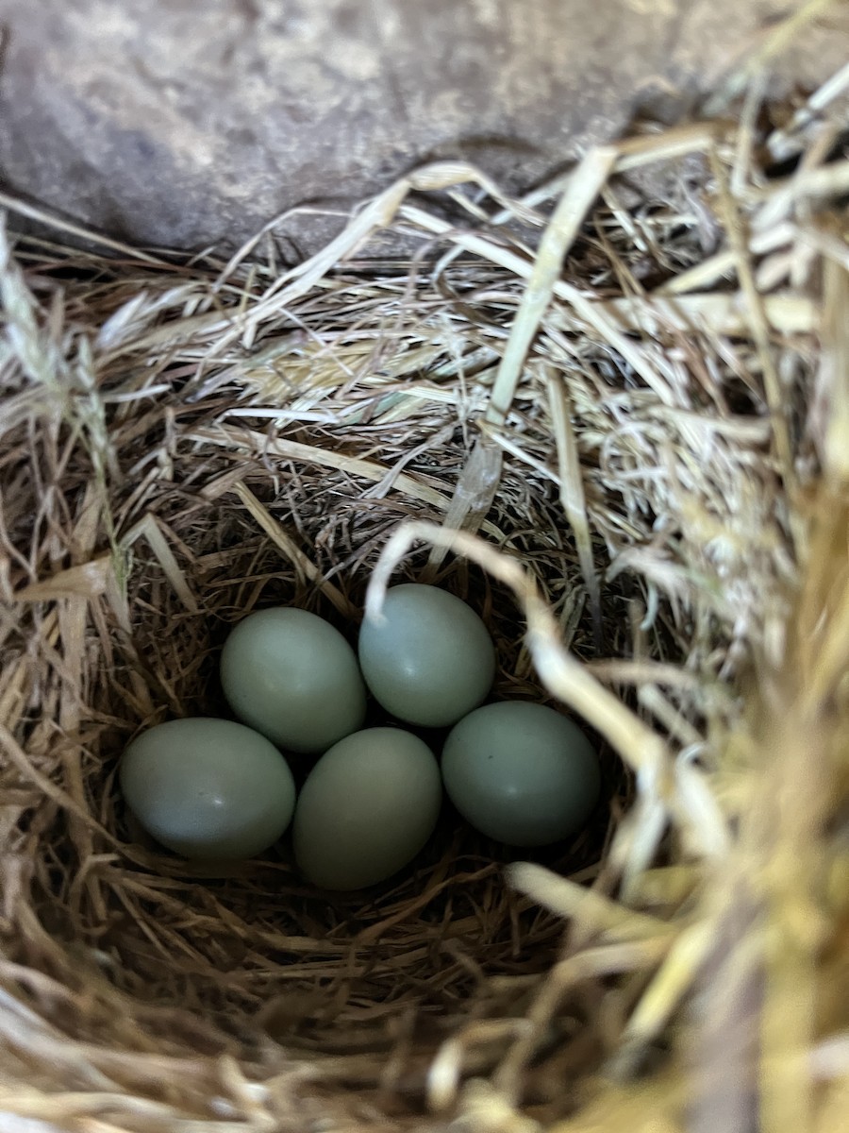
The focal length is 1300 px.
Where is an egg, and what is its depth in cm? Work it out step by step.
Pixel: (208, 787)
Opposite edges: (121, 763), (291, 812)
Apparent size = √((291 − 121)² + (812 − 763)²) = 177 px
Physical size ≈ 2.0 cm
Depth = focal length × physical size ÷ apparent size = 1300 × 2.0 ÷ 177 = 14.7 cm
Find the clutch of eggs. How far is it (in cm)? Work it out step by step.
Pixel: (360, 767)
Opposite edges: (123, 764), (581, 733)
Apparent size = √((581 − 123)² + (764 − 733)²) = 459 px
Physical size ≈ 5.3 cm
Depth = focal length × physical size ÷ apparent size = 1300 × 5.3 ÷ 459 = 15.0 cm
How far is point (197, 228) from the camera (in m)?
0.14
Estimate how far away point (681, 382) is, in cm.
13.1
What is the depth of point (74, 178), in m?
0.14
